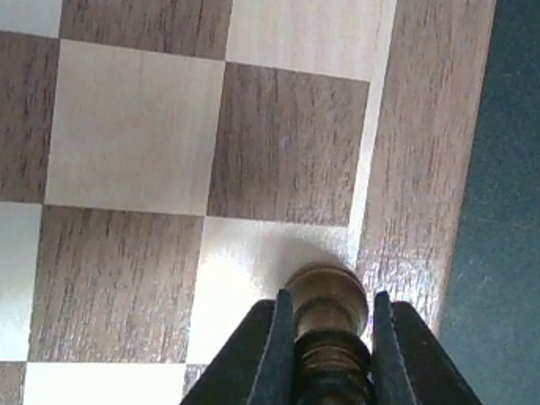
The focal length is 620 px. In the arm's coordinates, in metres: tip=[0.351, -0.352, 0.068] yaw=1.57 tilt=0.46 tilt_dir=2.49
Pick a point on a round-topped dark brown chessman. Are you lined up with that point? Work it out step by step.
Round-topped dark brown chessman: pixel (331, 391)
Spot straight below the gripper: (335, 332)
Offset right in the image ≈ -0.004 m
Offset up in the image ≈ -0.003 m
Image right, in the arm's axes = (cos(yaw), sin(yaw)) = (cos(1.57), sin(1.57)) = (0.001, 1.000)
Image up, in the arm's axes = (-sin(yaw), cos(yaw)) = (-1.000, 0.001)
Move = offset right · image right + offset up · image up = -0.004 · (0.001, 1.000) + (-0.003) · (-1.000, 0.001) = (0.003, -0.004) m
Goal = tip + move = (0.351, -0.352) + (0.003, -0.004) = (0.354, -0.356) m
Distance to move = √(0.003² + (-0.004)²) = 0.005 m
Lined up (within 0.02 m)? 0.005 < 0.02, so yes
